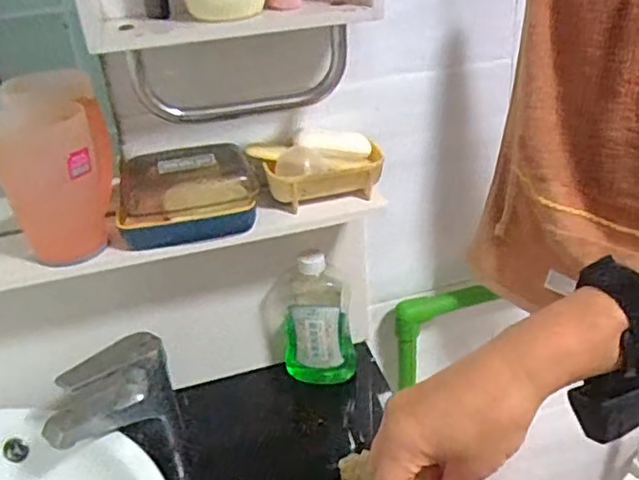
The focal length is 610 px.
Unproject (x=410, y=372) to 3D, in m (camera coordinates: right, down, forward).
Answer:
(0.116, 0.170, 0.780)

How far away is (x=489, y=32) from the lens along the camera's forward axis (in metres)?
0.648

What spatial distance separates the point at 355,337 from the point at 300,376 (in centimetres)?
9.5

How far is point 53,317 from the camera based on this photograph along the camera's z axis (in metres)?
0.720

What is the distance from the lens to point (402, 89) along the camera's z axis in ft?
2.212

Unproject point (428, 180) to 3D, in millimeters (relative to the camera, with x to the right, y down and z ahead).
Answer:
(131, -72, 731)

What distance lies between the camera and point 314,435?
80.1cm

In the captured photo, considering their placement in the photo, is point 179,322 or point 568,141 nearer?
point 568,141

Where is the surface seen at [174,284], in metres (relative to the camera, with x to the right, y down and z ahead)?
(-0.170, 0.053, 0.721)

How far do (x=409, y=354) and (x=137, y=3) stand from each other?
0.514 meters

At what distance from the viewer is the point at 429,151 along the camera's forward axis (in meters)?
0.716

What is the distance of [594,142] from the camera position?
57.5 centimetres

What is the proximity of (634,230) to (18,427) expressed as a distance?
26.39 inches

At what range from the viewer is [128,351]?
62.7 centimetres

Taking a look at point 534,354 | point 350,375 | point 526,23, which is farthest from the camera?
point 350,375

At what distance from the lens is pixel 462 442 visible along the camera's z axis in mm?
333

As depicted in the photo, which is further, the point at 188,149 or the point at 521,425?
the point at 188,149

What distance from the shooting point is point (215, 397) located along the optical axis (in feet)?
2.581

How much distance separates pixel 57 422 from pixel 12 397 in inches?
7.98

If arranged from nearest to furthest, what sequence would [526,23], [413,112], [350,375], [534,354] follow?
[534,354] < [526,23] < [413,112] < [350,375]

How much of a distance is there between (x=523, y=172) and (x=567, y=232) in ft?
0.252

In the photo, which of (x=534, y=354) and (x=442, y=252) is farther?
(x=442, y=252)

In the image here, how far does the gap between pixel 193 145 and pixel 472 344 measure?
0.502m
